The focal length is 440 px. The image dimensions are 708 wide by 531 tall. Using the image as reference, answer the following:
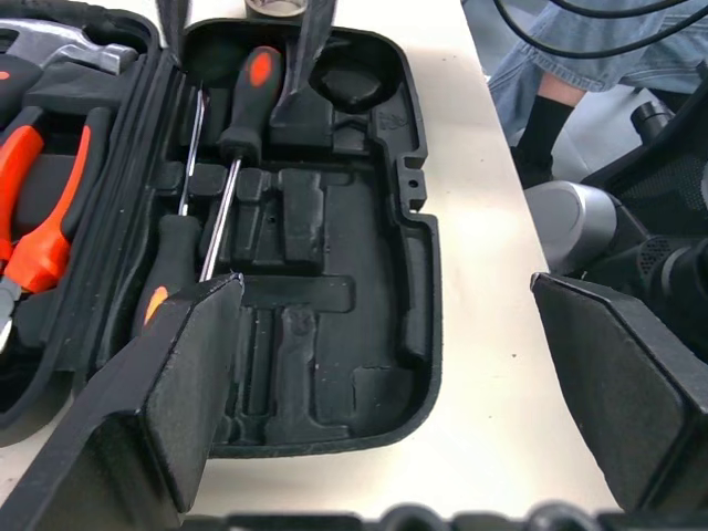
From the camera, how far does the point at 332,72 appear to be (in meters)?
0.26

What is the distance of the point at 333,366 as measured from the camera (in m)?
0.19

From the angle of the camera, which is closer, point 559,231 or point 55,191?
point 55,191

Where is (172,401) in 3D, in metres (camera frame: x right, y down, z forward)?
(-0.027, 0.020, 0.064)

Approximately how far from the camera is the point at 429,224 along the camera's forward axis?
0.20 metres

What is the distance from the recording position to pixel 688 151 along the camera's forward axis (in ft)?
1.64

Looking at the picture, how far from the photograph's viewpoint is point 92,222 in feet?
0.61

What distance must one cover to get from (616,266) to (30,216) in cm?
38.2

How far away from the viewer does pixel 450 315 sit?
213 mm

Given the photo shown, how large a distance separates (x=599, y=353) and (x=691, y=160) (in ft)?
1.85

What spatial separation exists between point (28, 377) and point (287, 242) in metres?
0.11

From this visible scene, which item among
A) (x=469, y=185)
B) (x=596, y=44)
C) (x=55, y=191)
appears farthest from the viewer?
(x=596, y=44)

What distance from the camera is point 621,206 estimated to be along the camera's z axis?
1.277ft

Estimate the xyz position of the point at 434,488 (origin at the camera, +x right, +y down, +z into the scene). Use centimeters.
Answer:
(3.2, 8.9, 17.5)

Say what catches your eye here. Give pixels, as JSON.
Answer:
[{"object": "tape roll", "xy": [274, 8]}]

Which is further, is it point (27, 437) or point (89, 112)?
point (89, 112)

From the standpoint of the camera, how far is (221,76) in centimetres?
25.5
